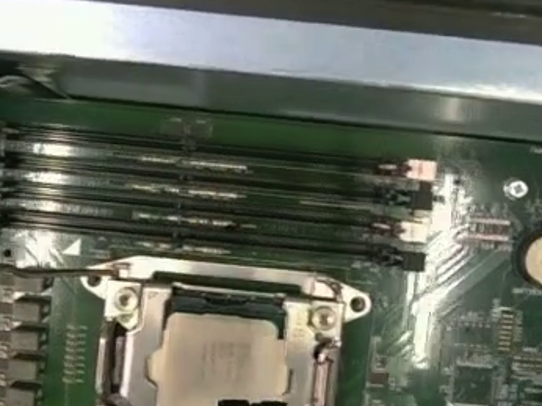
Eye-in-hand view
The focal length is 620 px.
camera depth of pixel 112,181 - 21 cm
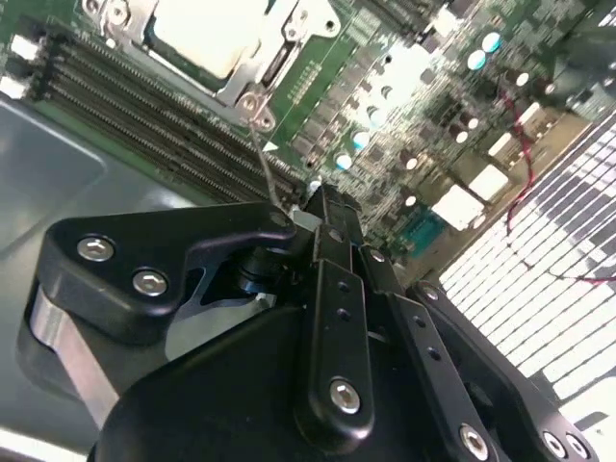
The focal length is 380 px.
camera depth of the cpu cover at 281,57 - 18 cm
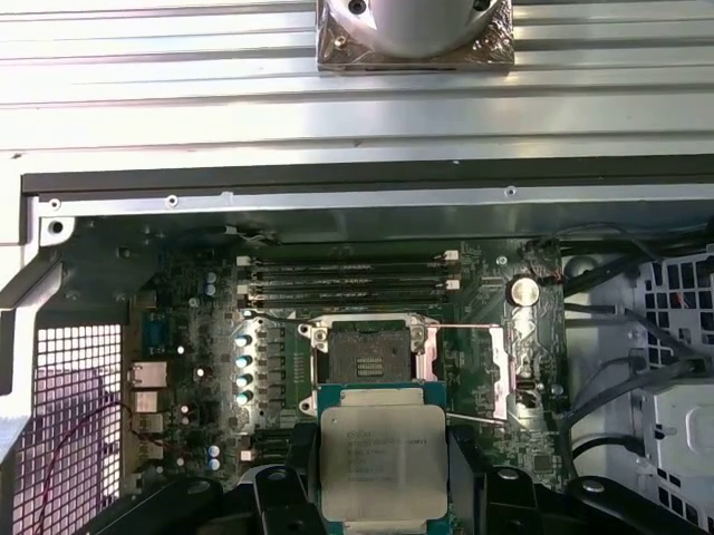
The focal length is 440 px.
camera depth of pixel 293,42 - 36 cm
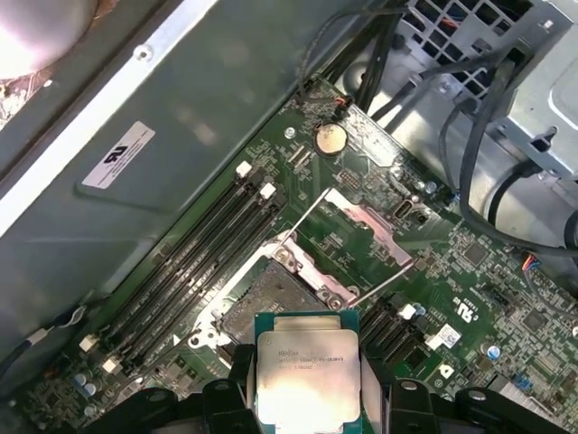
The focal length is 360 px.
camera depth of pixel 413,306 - 23 cm
